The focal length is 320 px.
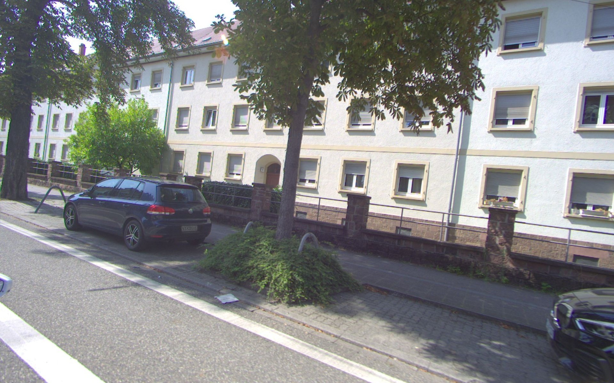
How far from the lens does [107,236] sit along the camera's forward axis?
7506mm

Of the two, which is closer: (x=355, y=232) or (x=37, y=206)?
(x=355, y=232)

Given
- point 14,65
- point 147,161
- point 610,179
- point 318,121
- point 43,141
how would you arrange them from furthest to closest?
1. point 43,141
2. point 147,161
3. point 610,179
4. point 14,65
5. point 318,121

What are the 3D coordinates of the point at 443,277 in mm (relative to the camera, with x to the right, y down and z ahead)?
(2988, 1650, 6968)

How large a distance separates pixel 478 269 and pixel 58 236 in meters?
9.64

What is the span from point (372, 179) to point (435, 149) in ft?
10.1

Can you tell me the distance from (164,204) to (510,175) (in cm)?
1254

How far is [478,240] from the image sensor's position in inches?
503

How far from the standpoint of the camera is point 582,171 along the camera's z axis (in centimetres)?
1124

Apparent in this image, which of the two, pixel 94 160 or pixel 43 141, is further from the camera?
pixel 43 141

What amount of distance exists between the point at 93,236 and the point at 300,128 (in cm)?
555

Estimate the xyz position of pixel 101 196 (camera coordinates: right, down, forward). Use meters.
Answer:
(-4.68, -0.09, 7.13)

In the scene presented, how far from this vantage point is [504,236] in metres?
7.26

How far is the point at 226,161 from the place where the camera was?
787 inches

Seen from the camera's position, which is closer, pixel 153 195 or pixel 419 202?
pixel 153 195

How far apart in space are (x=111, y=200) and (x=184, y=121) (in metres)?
17.1

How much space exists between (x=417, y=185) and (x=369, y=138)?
3.17 metres

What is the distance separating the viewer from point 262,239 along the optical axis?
560 cm

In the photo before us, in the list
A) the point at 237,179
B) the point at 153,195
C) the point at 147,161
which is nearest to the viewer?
the point at 153,195

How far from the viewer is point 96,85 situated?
13405 millimetres

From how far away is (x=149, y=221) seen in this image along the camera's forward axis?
20.7 ft

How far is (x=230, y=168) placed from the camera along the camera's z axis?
20020mm

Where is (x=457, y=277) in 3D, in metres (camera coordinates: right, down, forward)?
(3.37, 1.69, 7.13)
